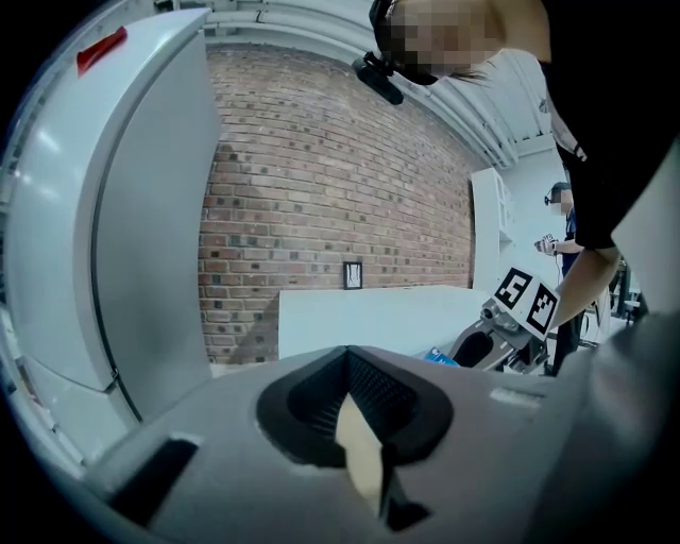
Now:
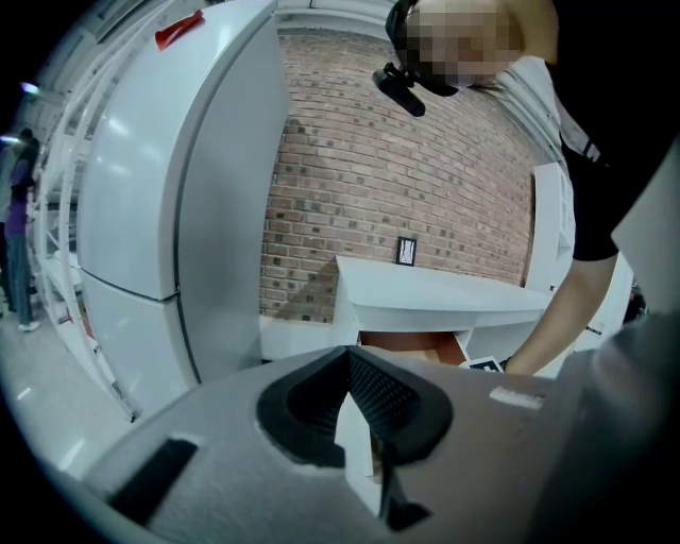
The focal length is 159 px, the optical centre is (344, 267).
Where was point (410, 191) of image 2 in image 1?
[351, 214]
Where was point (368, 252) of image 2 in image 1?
[313, 282]
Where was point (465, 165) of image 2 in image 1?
[404, 181]
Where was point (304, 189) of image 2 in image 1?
[238, 223]
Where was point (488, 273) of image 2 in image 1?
[435, 280]
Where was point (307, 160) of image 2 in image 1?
[240, 191]
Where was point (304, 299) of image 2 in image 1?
[254, 340]
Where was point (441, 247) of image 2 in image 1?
[387, 264]
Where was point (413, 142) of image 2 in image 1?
[351, 164]
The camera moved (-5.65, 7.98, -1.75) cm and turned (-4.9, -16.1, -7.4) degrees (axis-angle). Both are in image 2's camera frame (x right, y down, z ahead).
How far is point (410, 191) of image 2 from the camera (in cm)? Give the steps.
In image 1: (351, 214)
Lens distortion: too large to triangulate
Estimated depth ≈ 80.8 cm
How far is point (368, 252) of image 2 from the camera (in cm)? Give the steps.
In image 1: (313, 282)
Lens distortion: small
Corrected for the turn = (313, 282) rotated by (4.9, 16.1, 7.4) degrees = (357, 267)
Shift in y = 267 - 252 = 15 px
Pixels from centre = 267 - 267 = 0 px
Depth = (focal length × move down - pixels from centre × move ahead) / shift = (159 × 7.98 - 0 × (-1.75)) / 15 = (1268.82 - 0) / 15 = 1268.82 / 15 = 84.6 cm
